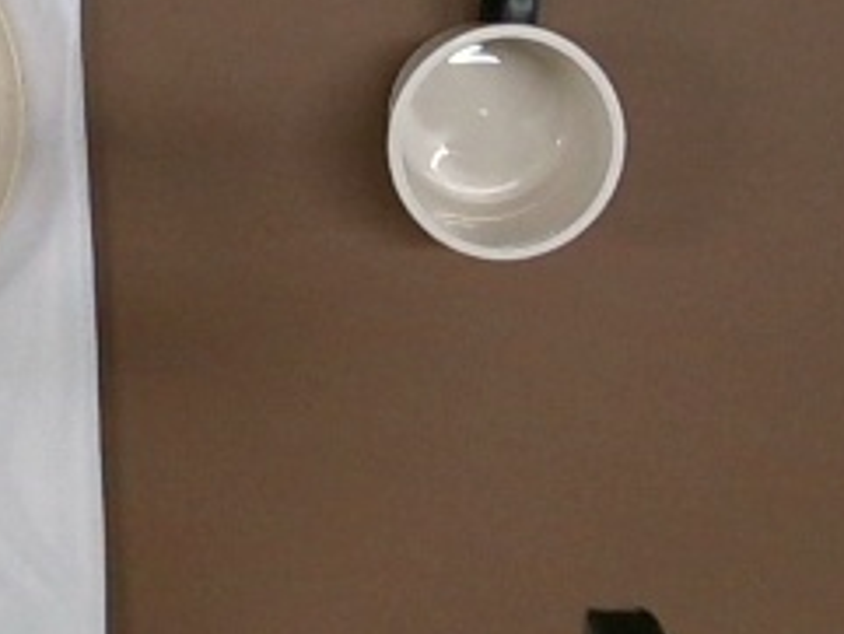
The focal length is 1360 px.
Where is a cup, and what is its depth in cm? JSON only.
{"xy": [502, 106], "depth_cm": 62.6}
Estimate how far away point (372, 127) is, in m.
0.635
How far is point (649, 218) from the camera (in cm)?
63.7
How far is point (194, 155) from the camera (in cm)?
63.9
